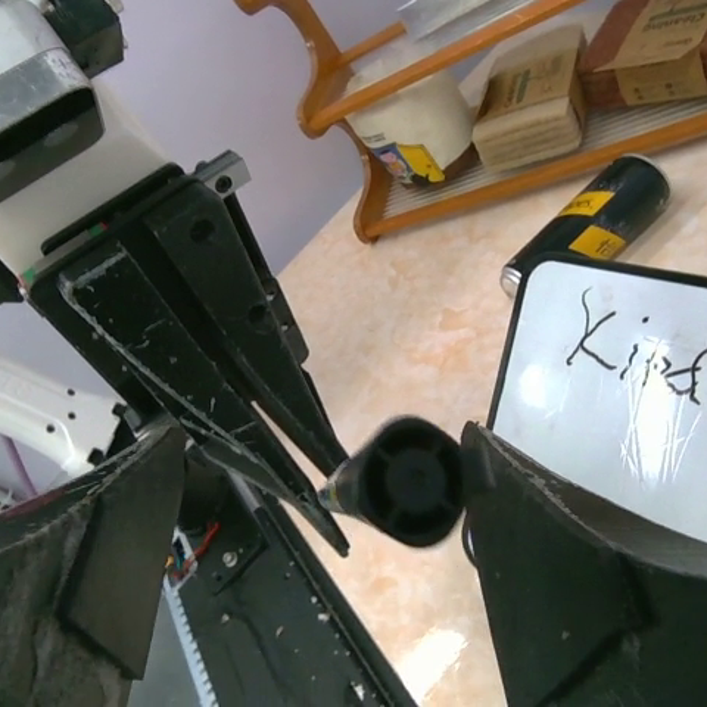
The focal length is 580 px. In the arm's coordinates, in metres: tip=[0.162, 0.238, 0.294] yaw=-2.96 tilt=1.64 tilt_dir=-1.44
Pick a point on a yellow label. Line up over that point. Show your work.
Yellow label: at (598, 243)
Spot straight below the gripper: (612, 696)
Offset right in the image ≈ 0.102 m (measured parallel to the ground, though from here the point appears left of the landing spot)
Offset up in the image ≈ 0.302 m
Image right, in the arm's axes = (cos(yaw), sin(yaw)) = (cos(-2.96), sin(-2.96)) = (-0.984, -0.181)
Image up, in the arm's axes = (-sin(yaw), cos(yaw)) = (0.181, -0.984)
Move = offset right × image right + offset up × image up = 0.102 × (-0.984, -0.181) + 0.302 × (0.181, -0.984) = (-0.046, -0.316) m
New position = tip + move = (0.162, 0.238) + (-0.046, -0.316) = (0.116, -0.078) m
Length of the move = √((-0.046)² + (-0.316)²) = 0.319 m
Already lined up (within 0.02 m)? 0.319 ≥ 0.02, so no
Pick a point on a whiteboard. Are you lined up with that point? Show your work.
Whiteboard: at (654, 386)
Spot straight below the gripper: (612, 696)
Offset right in the image ≈ 0.085 m
Offset up in the image ≈ 0.097 m
Image right, in the arm's axes = (cos(yaw), sin(yaw)) = (cos(-2.96), sin(-2.96)) = (-0.984, -0.181)
Image up, in the arm's axes = (-sin(yaw), cos(yaw)) = (0.181, -0.984)
Move = offset right × image right + offset up × image up = 0.085 × (-0.984, -0.181) + 0.097 × (0.181, -0.984) = (-0.066, -0.111) m
New position = tip + move = (0.162, 0.238) + (-0.066, -0.111) = (0.096, 0.127) m
Length of the move = √((-0.066)² + (-0.111)²) = 0.129 m
Lined up (within 0.02 m)? 0.129 ≥ 0.02, so no
